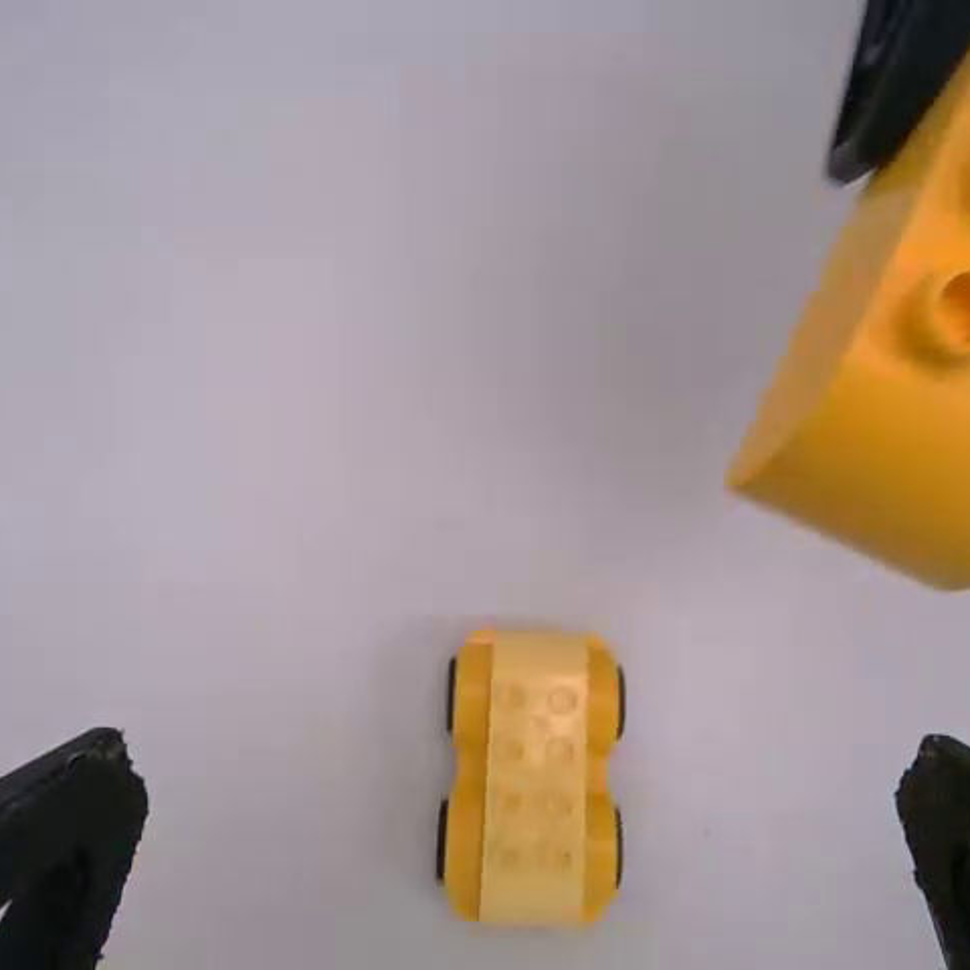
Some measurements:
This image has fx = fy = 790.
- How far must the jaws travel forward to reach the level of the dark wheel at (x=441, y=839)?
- 115 mm.
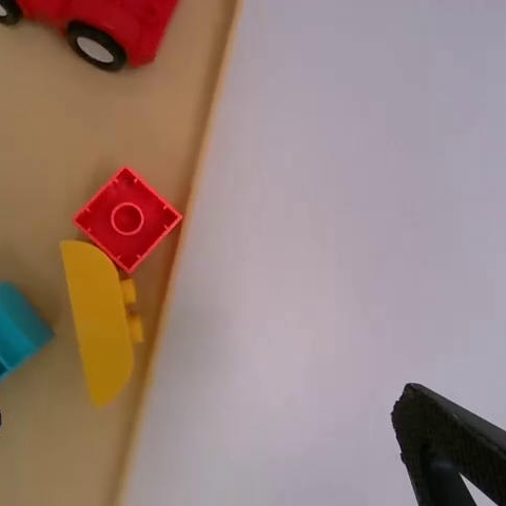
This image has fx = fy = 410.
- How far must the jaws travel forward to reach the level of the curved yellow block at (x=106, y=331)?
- 59 mm.
